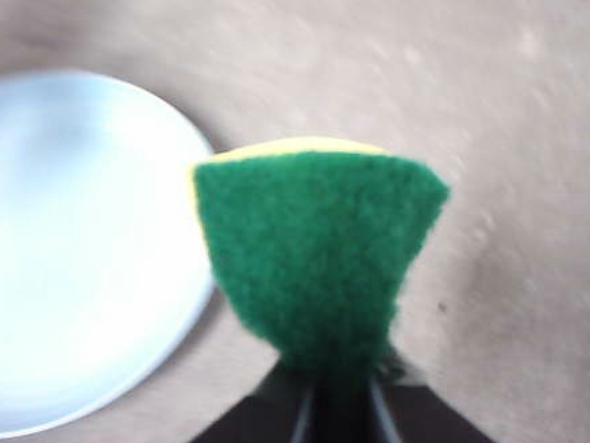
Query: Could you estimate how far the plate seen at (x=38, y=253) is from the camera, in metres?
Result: about 0.340 metres
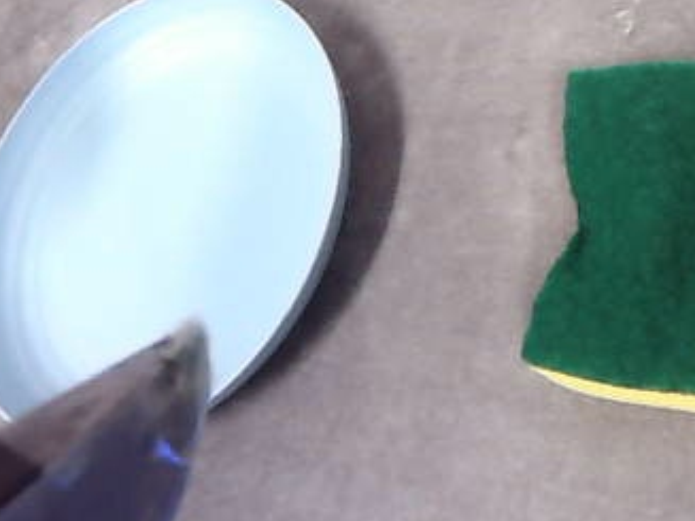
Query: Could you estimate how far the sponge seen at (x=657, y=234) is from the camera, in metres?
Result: about 0.270 metres
